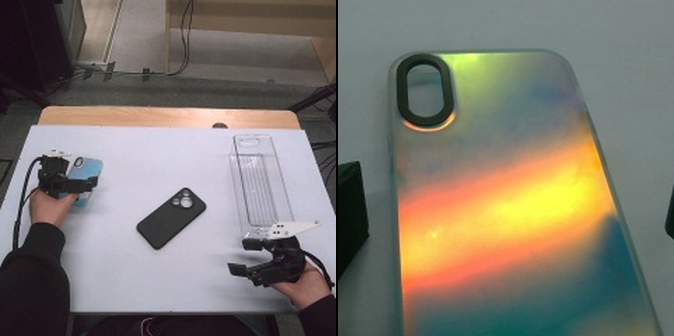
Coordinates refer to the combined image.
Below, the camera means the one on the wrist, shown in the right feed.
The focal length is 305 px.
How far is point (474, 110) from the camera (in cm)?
11.6
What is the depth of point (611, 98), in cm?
13.9
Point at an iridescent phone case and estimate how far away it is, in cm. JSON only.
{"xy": [509, 210], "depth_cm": 10.2}
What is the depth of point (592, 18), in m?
0.161
